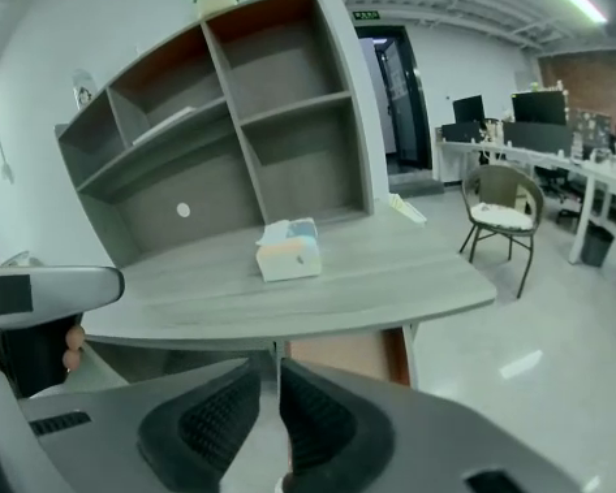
(1) Along the viewing direction, how far away is the spot at (366, 203)?
Solution: 18.9 in
(2) Quick one: depth of the spot at (142, 147)?
Solution: 15.0 in
(3) What is the true 3D distance from the spot at (240, 310) to the spot at (374, 117)?
Solution: 21.8 in
(4) Tell me the distance from the viewpoint to the spot at (271, 141).
Solution: 19.6 in
(5) Between the spot at (249, 245) and the spot at (306, 349), which is further from where the shot was taken?
Solution: the spot at (249, 245)
(6) what depth is the spot at (374, 117) at
Solution: 18.7 in
